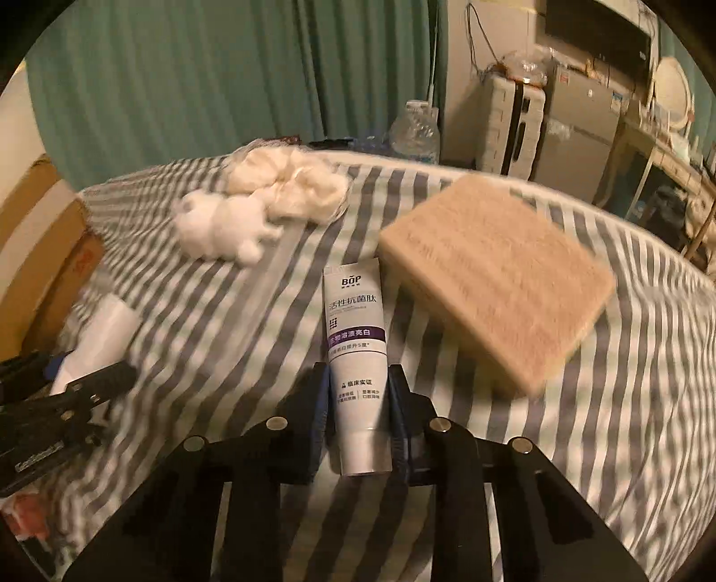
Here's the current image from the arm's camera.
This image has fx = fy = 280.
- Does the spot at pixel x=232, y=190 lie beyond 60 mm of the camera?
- Yes
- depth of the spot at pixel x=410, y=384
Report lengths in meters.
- Approximately 0.112 m
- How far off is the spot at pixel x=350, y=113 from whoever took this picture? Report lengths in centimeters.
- Approximately 156.0 cm
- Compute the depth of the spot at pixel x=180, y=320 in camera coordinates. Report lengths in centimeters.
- Approximately 14.5 cm
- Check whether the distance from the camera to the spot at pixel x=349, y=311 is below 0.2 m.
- Yes
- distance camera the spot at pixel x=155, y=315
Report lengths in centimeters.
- Approximately 14.8 cm
